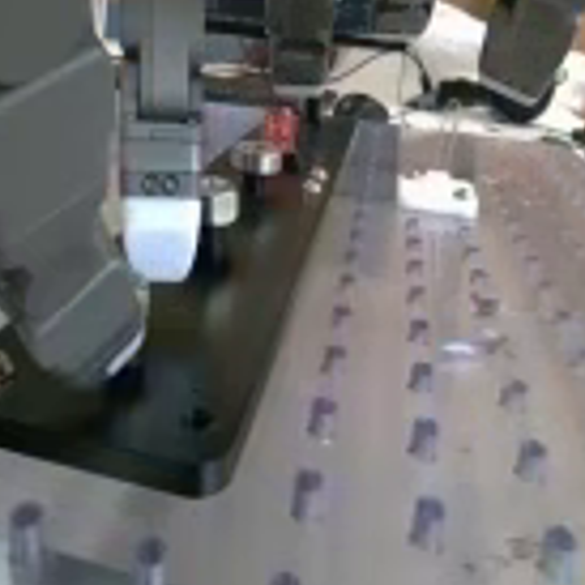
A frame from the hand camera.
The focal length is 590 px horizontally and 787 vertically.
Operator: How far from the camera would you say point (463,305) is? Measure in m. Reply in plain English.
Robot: The depth of point (463,305) is 0.209 m.
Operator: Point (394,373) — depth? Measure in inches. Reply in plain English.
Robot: The depth of point (394,373) is 6.6 in.
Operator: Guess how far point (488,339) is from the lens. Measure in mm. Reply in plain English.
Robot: The z-distance from the camera to point (488,339) is 189 mm.
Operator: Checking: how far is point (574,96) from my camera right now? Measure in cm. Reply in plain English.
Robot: From the lens, point (574,96) is about 114.8 cm away.
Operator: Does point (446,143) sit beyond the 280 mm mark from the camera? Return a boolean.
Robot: true
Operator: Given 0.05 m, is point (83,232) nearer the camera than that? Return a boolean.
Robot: false
